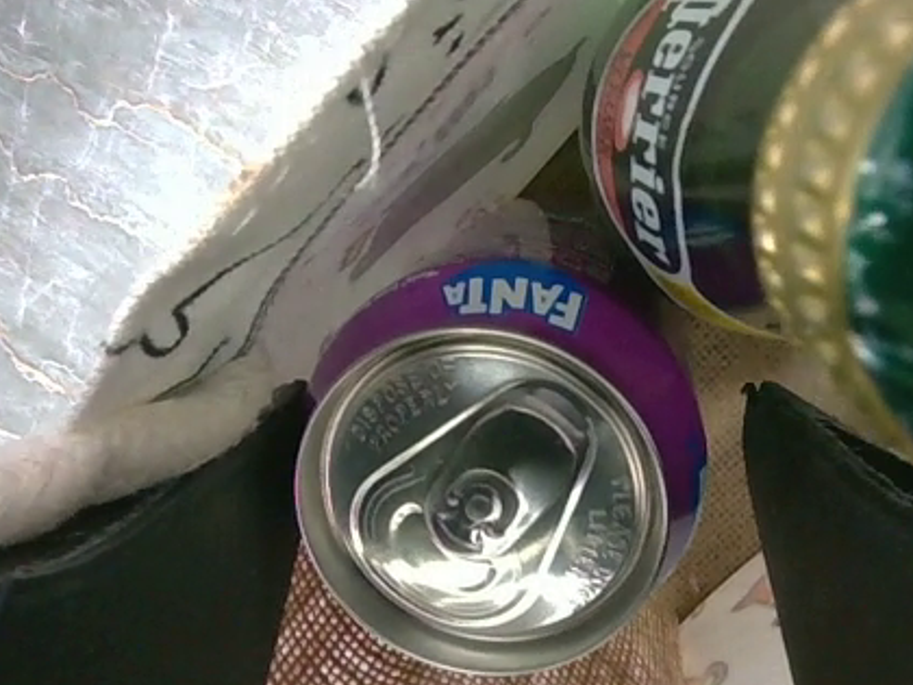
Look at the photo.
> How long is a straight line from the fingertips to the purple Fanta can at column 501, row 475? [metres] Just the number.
0.036
